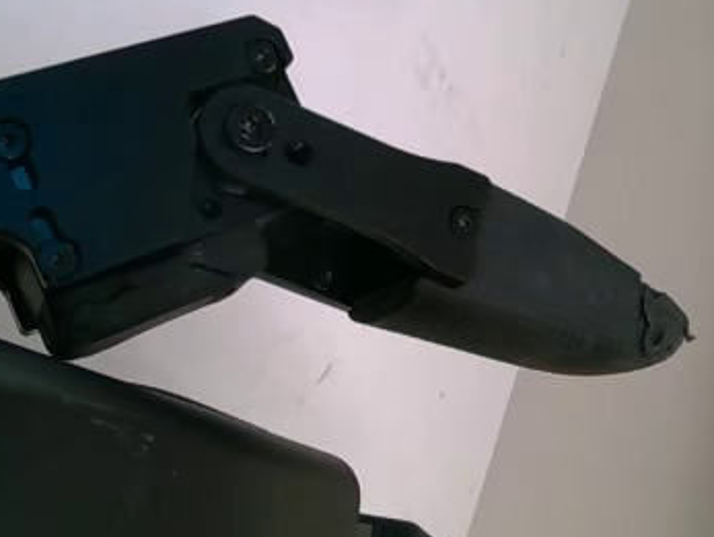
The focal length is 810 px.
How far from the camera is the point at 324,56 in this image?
306 mm

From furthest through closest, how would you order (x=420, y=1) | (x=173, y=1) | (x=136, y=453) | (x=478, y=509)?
(x=478, y=509) > (x=420, y=1) > (x=173, y=1) > (x=136, y=453)

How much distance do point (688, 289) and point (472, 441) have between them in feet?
0.581

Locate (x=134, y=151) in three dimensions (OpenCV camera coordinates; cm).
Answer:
(-2.1, -1.1, 7.5)

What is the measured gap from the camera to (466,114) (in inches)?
16.29

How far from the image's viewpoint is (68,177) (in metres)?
0.072

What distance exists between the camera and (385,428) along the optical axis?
389 millimetres

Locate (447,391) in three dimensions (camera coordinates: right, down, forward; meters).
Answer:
(0.048, 0.066, 0.438)

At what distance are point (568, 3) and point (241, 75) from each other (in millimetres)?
466

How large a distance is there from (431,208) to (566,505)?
18.34 inches

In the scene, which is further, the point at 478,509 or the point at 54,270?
the point at 478,509

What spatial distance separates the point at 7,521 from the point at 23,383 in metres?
0.010

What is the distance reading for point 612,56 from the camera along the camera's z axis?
0.584 meters

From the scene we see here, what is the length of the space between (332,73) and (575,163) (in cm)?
28.8

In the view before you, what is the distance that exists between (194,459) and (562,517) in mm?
479

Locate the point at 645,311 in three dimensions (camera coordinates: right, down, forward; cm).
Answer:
(3.7, 0.6, 10.6)

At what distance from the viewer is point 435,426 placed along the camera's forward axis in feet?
1.421

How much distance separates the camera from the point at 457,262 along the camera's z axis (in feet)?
0.293

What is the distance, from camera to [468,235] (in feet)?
0.298

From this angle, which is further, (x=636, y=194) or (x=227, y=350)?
(x=636, y=194)

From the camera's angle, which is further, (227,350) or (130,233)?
(227,350)

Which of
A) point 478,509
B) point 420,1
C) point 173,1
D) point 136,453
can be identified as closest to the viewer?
point 136,453

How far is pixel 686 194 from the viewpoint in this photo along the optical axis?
55.0cm
